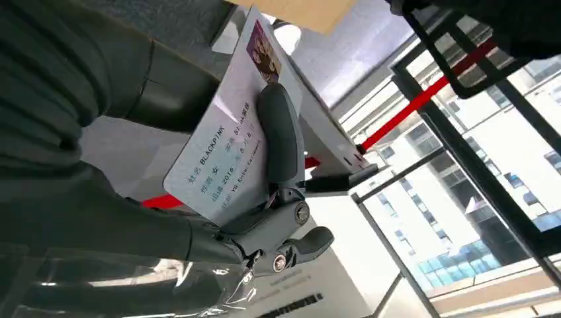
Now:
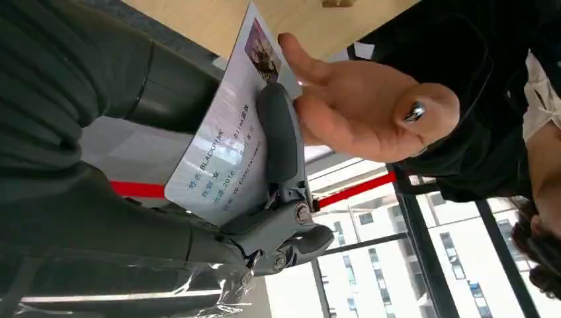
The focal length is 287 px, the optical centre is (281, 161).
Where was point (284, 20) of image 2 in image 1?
out of view
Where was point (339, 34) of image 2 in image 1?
out of view
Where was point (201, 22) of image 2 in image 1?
out of view
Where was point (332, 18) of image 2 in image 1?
out of view
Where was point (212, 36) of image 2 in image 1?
out of view
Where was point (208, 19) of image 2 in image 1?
out of view
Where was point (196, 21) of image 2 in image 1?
out of view
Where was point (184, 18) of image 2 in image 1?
out of view
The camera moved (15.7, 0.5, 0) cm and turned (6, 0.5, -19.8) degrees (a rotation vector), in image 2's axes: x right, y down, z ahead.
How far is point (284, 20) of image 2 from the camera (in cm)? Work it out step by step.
In image 1: out of view, so can't triangulate
Estimated depth: about 46.6 cm
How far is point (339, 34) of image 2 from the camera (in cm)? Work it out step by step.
In image 1: out of view, so can't triangulate
Estimated depth: about 52.9 cm
